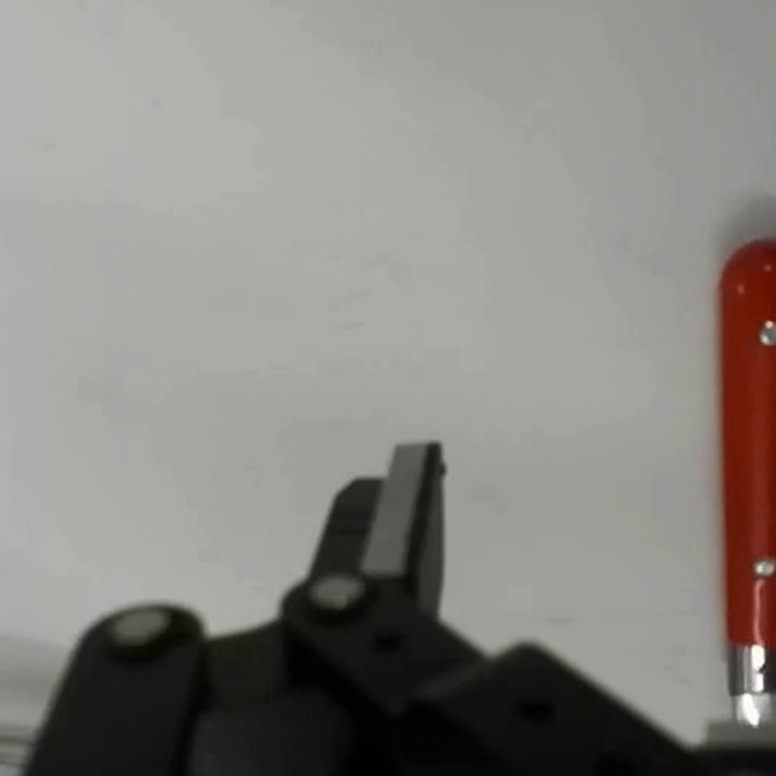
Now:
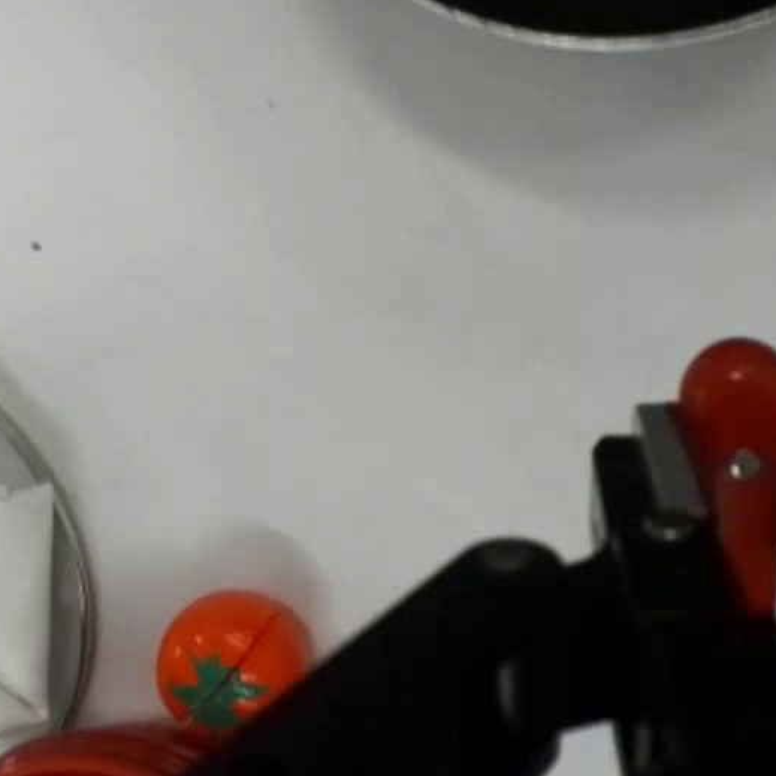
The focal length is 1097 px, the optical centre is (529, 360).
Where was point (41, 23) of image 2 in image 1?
[365, 203]
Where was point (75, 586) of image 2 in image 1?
out of view
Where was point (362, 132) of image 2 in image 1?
out of view
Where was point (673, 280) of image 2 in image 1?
out of view
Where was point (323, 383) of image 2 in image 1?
out of view
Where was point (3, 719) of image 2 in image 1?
out of view
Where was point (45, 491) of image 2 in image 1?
out of view
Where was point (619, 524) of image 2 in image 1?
on the gripper
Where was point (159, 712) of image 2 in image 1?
out of view
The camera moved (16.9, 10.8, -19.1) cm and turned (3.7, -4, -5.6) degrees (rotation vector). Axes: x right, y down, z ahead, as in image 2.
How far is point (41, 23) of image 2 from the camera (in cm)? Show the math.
In image 1: (365, 203)
Lens distortion: small
Without the rotation = (365, 203) rotated by (-3.7, 4, 5.6) degrees = (456, 264)
Parallax in x = 456 - 41 = 415 px
Pixels from centre = 456 - 529 = -73 px
Depth = (focal length × move right - pixels from centre × move ahead) / parallax = (1097 × 16.9 - (-73) × (-19.1)) / 415 = (18539.3 - 1394.3) / 415 = 17145 / 415 = 41.3 cm
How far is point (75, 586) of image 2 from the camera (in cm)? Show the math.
In image 1: out of view, so can't triangulate
Depth ≈ 45.2 cm
